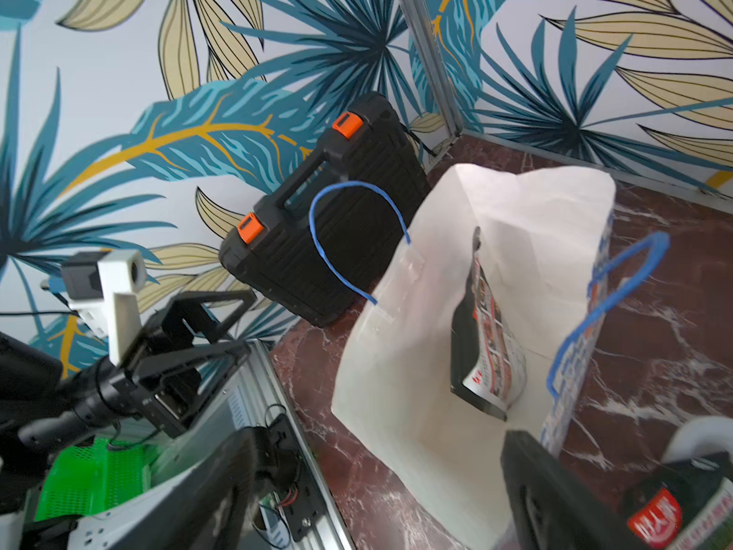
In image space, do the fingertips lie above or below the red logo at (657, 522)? In the photo, the fingertips are above the red logo at (657, 522).
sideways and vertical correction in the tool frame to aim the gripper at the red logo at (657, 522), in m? Shift 0.240 m right and 0.210 m down.
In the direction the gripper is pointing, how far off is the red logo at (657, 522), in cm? I'd say 8.6 cm.
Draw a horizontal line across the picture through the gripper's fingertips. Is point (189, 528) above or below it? In the picture, point (189, 528) is below the gripper's fingertips.
